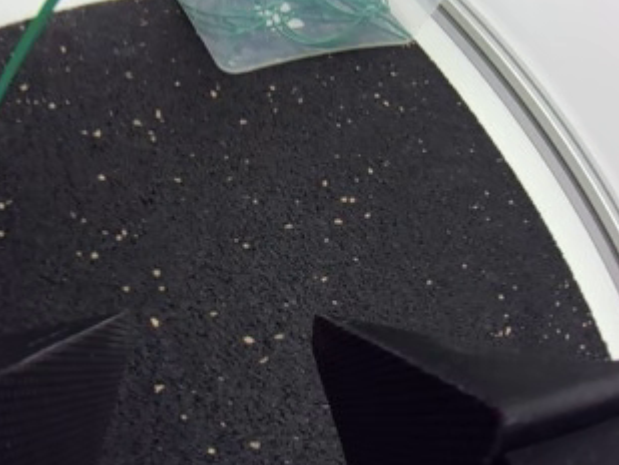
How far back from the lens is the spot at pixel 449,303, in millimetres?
Its depth is about 333 millimetres.

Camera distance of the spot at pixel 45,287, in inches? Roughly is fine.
Roughly 10 inches from the viewpoint.

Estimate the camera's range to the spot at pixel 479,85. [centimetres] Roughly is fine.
Roughly 49 centimetres.

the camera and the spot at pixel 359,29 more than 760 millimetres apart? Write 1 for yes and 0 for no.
0

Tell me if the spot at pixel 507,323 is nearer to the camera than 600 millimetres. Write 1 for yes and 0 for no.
1

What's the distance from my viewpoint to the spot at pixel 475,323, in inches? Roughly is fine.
Estimated at 13 inches.

